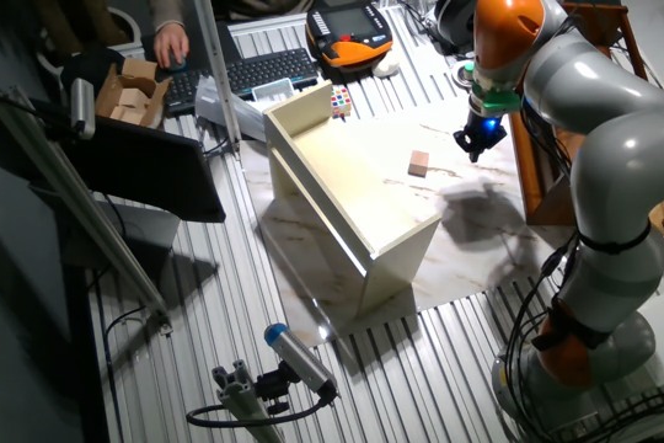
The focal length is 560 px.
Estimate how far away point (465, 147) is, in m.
1.290
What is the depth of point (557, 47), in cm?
90.1
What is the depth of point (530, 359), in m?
1.019
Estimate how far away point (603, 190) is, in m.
0.764
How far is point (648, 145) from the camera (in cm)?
74.3
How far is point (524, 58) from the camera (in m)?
1.053
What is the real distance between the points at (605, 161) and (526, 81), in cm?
24.6
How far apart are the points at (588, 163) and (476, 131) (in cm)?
50.6
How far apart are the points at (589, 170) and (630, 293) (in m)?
0.234
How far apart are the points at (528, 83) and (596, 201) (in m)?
0.261
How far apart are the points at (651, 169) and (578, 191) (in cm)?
10.1
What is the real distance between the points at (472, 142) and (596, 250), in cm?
50.4
